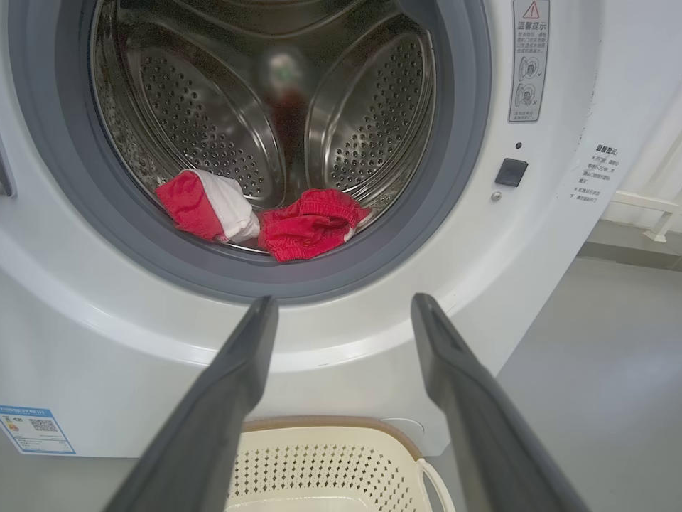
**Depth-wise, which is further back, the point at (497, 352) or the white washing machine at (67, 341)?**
the point at (497, 352)

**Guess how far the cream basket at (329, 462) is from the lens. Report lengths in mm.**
463 mm

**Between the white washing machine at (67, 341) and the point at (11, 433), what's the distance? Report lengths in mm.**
215 mm

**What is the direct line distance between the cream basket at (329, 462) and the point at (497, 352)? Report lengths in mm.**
274 mm

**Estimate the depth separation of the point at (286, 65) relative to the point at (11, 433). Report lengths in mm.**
144 mm

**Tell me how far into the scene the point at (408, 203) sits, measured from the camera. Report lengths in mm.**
325 mm

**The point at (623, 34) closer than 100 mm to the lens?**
no

